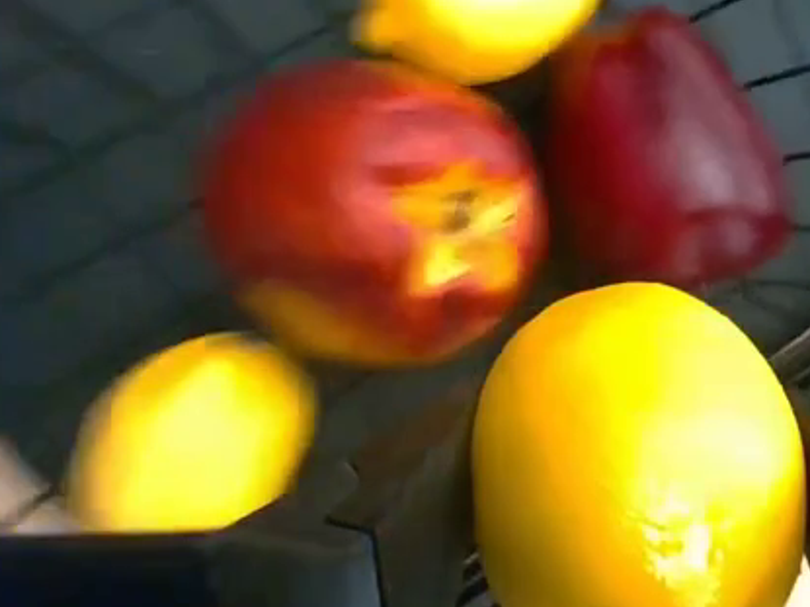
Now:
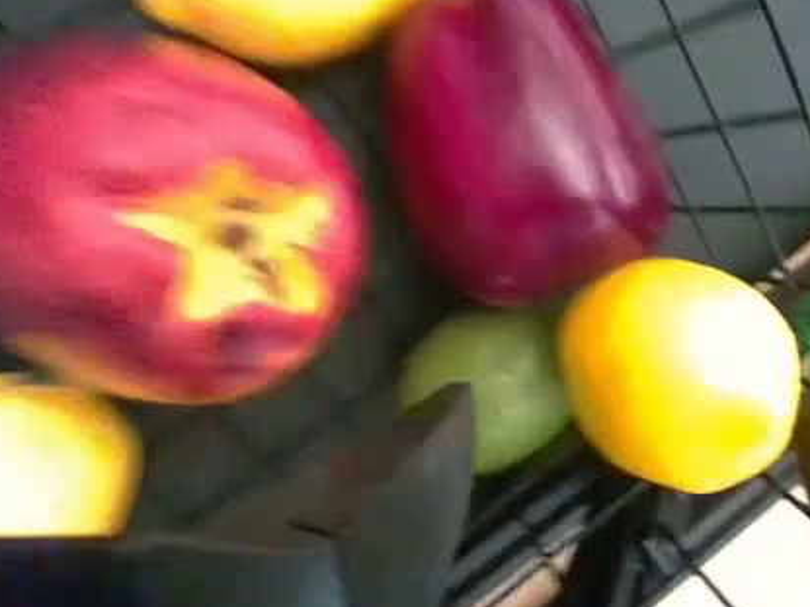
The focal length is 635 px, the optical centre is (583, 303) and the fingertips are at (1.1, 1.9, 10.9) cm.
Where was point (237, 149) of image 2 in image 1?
[468, 153]
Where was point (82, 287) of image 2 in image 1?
[348, 257]
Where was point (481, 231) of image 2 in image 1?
[632, 233]
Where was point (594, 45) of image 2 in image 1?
[730, 78]
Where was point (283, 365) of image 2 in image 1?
[480, 332]
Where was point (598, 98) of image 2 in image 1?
[737, 124]
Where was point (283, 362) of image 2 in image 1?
[481, 330]
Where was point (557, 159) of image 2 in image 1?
[700, 176]
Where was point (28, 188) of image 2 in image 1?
[318, 175]
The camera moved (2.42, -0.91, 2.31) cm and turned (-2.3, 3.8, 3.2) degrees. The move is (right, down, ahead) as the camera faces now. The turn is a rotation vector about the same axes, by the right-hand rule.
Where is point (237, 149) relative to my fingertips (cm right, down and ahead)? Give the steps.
Same point in image 1: (468, 153)
Lens distortion: small
Corrected for the turn = (468, 153) rotated by (2.3, -3.8, -3.2) degrees = (413, 131)
Shift in x = 413 − 237 = 176 px
Pixels from centre = 413 − 583 = -170 px
Depth = (focal length × move right − pixels from centre × move ahead) ÷ shift = (635 × 2.42 − (-170) × 2.31) ÷ 176 = (1536.7 − (-392.7)) ÷ 176 = 1929.4 ÷ 176 = 11.0 cm
Right of the camera = (x − centre x) × depth ÷ focal length = (237 − 583) × 11.0 ÷ 635 = -6.0 cm
Down from the camera = (y − centre y) × depth ÷ focal length = (149 − 303) × 11.0 ÷ 635 = -2.7 cm
Offset = (right, down, depth) − fingertips = (-6.0, -2.7, 11.0) − (1.1, 1.9, 10.9) = (-7.1, -4.6, 0.1) cm
Between the fingers? no
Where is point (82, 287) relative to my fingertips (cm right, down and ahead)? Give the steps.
Same point in image 1: (348, 257)
Lens distortion: small
Corrected for the turn = (348, 257) rotated by (2.3, -3.8, -3.2) degrees = (295, 244)
Shift in x = 295 − 82 = 213 px
Pixels from centre = 295 − 583 = -288 px
Depth = (focal length × move right − pixels from centre × move ahead) ÷ shift = (635 × 2.42 − (-288) × 2.31) ÷ 213 = (1536.7 − (-665.28)) ÷ 213 = 2201.98 ÷ 213 = 10.3 cm
Right of the camera = (x − centre x) × depth ÷ focal length = (82 − 583) × 10.3 ÷ 635 = -8.1 cm
Down from the camera = (y − centre y) × depth ÷ focal length = (287 − 303) × 10.3 ÷ 635 = -0.3 cm
Offset = (right, down, depth) − fingertips = (-8.1, -0.3, 10.3) − (1.1, 1.9, 10.9) = (-9.2, -2.2, -0.6) cm
Between the fingers? no
